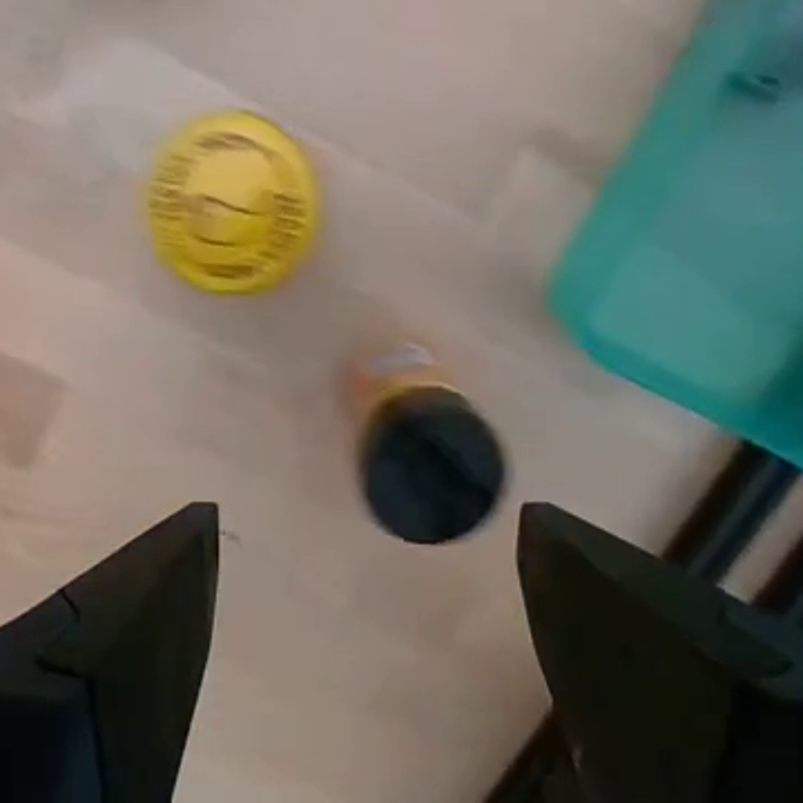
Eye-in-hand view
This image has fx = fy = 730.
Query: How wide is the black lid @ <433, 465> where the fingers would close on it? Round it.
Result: about 4 cm
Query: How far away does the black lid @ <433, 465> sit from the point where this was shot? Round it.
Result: about 21 cm
